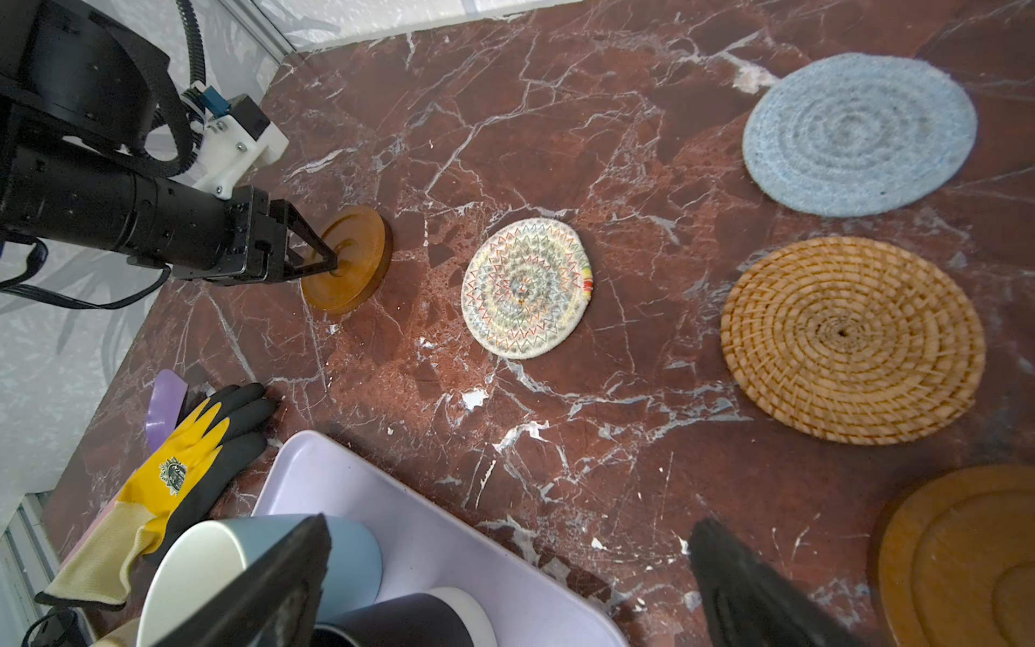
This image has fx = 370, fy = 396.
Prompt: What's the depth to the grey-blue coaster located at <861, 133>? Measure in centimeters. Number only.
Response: 21.7

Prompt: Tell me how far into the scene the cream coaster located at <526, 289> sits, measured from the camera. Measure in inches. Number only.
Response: 10.9

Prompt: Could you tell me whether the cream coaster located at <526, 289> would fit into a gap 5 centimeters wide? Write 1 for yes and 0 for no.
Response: 0

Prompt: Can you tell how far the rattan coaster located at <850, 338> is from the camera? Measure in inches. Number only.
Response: 7.5

